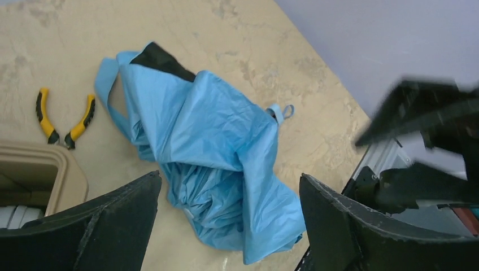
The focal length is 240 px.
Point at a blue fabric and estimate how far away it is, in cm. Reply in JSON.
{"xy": [195, 127], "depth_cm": 33.3}
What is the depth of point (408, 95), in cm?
23.5
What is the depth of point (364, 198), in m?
0.58
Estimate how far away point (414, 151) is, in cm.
76.7
